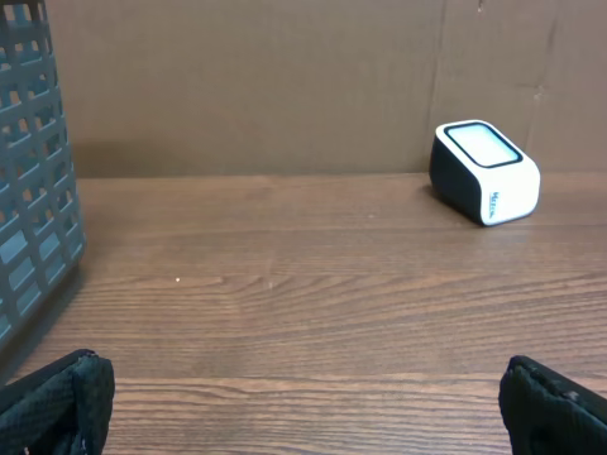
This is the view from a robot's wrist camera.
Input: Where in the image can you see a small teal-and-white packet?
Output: No small teal-and-white packet in view
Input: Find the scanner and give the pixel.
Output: x=487, y=171
